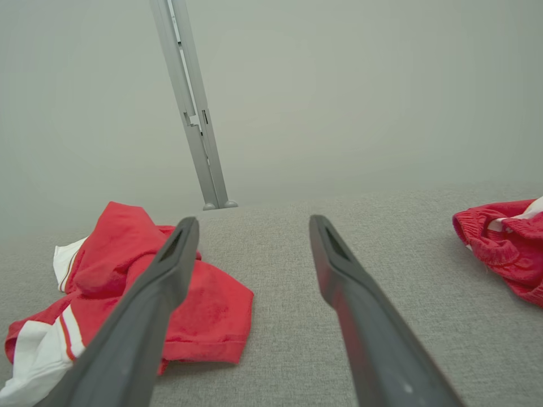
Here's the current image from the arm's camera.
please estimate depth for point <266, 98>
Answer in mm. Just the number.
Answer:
676
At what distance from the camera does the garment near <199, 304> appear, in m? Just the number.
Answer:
0.233
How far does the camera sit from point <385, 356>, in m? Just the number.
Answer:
0.063
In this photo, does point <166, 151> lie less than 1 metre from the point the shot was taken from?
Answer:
yes
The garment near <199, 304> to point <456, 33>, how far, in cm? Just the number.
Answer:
73.3
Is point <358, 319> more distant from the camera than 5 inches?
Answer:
no
